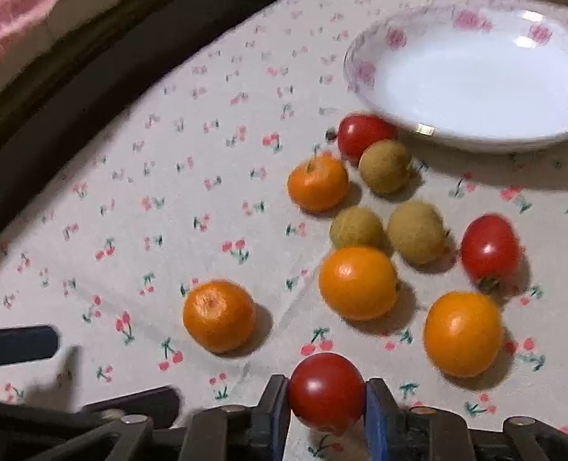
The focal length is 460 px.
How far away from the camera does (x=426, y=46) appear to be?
12.74 inches

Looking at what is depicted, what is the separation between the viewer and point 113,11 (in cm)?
39.4

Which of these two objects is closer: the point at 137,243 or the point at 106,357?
the point at 106,357

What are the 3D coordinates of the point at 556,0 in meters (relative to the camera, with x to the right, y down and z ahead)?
(0.289, -0.265, 0.392)

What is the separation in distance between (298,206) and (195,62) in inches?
9.44

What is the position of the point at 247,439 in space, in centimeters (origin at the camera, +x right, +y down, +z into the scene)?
(-0.9, 4.6, 9.4)

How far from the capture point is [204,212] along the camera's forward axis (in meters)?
0.281

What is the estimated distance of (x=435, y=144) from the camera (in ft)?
0.862

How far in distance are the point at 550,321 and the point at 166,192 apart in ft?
0.803

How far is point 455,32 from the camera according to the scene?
0.323m

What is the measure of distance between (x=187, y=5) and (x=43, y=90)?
186 millimetres

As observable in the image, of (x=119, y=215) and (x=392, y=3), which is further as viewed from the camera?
(x=392, y=3)

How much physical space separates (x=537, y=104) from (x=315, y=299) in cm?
19.7

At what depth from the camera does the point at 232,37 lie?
0.442m

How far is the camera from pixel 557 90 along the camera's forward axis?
0.263 m

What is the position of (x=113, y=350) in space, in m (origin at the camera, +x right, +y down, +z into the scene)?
(-0.096, 0.064, 0.234)

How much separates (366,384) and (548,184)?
16.8 cm

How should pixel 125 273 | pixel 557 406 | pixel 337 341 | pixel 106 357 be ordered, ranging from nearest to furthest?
pixel 557 406 → pixel 337 341 → pixel 106 357 → pixel 125 273

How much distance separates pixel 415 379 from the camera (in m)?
0.180

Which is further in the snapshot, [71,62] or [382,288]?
[71,62]

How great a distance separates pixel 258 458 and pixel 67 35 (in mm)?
408

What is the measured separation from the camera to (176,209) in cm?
29.1

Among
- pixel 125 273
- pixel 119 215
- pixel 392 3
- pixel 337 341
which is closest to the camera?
pixel 337 341
